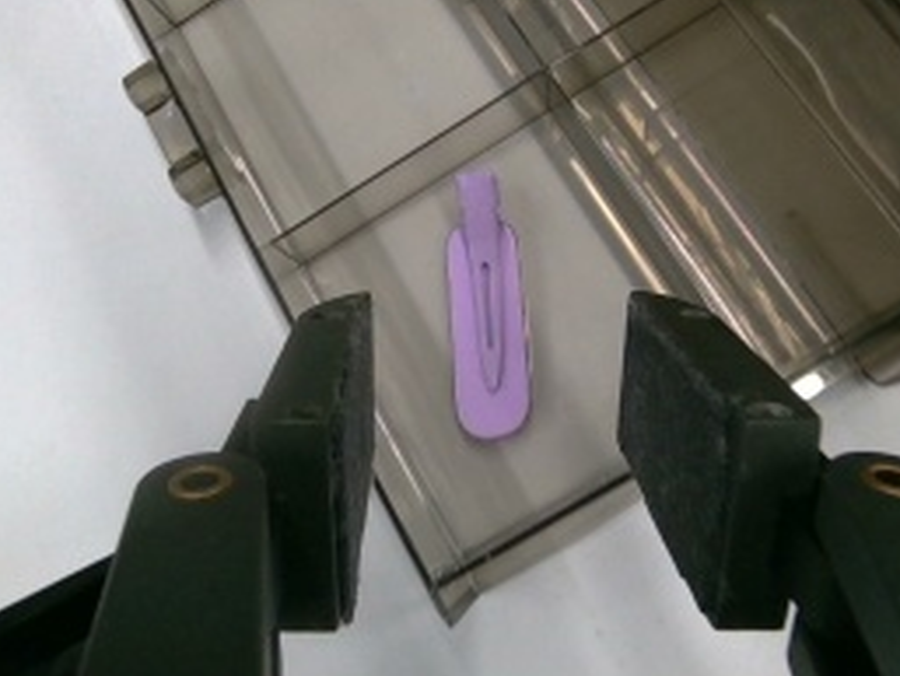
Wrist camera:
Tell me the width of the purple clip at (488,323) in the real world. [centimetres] 1.4 centimetres.
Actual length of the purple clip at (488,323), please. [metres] 0.054 metres.
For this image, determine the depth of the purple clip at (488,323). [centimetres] 15.4 centimetres.
